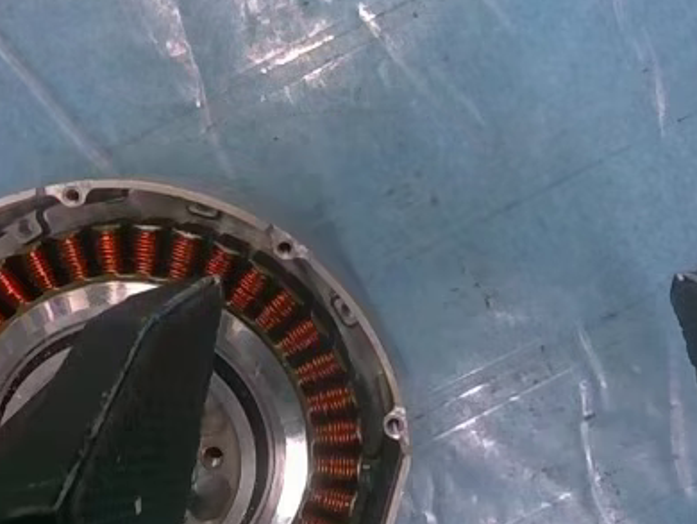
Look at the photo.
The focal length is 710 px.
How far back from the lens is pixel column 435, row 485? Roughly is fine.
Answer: approx. 15 cm
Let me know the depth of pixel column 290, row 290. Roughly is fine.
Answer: approx. 12 cm
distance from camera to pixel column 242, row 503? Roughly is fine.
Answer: approx. 13 cm
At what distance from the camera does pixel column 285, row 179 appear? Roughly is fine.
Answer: approx. 14 cm
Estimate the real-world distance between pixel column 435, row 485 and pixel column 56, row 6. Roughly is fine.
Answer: approx. 12 cm
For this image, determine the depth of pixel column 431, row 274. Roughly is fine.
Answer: approx. 14 cm
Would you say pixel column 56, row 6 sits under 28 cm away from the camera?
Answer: yep
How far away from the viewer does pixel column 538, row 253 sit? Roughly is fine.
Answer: approx. 14 cm
